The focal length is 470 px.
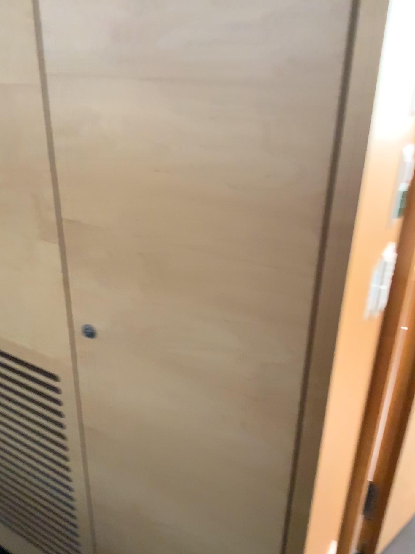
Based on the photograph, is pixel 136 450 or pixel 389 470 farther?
pixel 389 470

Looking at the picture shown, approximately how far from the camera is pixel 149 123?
75 cm

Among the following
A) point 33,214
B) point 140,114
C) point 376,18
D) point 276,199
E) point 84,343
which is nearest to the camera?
point 376,18

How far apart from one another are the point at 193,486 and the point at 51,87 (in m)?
0.84

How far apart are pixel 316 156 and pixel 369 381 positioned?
82cm

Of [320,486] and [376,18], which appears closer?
[376,18]

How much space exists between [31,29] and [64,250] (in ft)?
1.32

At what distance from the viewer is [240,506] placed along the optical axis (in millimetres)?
967

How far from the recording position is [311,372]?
2.50 feet

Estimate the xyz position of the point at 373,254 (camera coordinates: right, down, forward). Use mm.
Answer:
(322, -43, 913)

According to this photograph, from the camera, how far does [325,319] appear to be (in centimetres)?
72

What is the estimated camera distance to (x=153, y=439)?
3.39ft

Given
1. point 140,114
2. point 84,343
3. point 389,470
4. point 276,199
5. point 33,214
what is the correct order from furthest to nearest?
point 389,470, point 84,343, point 33,214, point 140,114, point 276,199

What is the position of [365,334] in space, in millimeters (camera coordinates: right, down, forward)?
(333, 122, 1003)

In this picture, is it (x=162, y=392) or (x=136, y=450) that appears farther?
(x=136, y=450)

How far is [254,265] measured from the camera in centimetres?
75

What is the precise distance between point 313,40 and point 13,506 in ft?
5.23

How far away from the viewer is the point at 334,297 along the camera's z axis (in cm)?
70

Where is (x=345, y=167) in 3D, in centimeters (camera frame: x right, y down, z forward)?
(18, -14, 62)

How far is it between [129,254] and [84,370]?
35cm

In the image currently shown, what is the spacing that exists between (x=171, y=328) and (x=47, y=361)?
424mm

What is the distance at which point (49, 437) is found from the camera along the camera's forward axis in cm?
127

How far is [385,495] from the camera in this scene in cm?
157
